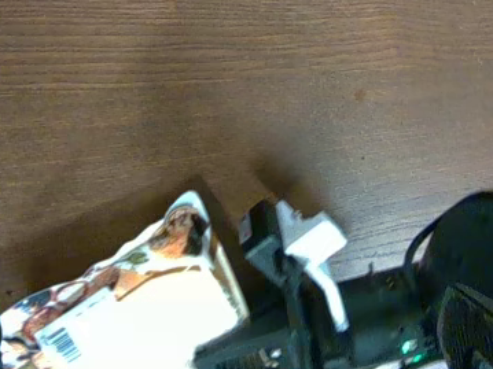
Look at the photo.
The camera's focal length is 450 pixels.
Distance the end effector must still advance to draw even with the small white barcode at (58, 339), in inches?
5.0 inches

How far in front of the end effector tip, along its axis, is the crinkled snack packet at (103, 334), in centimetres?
13.6 centimetres

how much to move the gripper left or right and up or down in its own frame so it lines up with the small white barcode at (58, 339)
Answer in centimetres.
10.3 centimetres to the left, then 15.6 centimetres down

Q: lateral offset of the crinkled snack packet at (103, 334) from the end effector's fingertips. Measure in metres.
0.077 metres to the left

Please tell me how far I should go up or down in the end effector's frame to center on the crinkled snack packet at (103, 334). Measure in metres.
0.159 metres down

